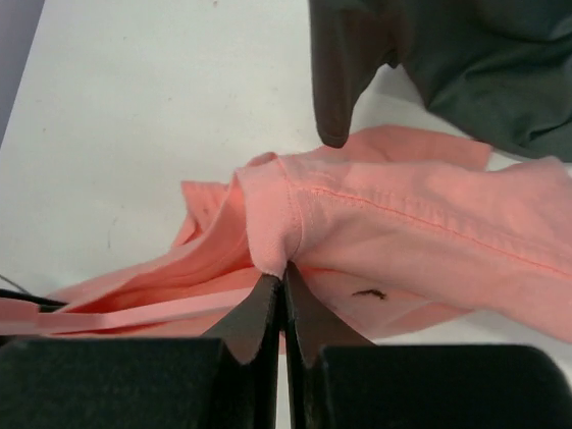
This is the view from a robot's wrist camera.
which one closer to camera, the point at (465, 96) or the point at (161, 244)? the point at (465, 96)
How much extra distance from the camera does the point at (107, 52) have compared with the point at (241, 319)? 46.5cm
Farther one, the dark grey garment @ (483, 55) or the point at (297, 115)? the point at (297, 115)
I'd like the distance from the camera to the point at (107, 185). 54.1cm
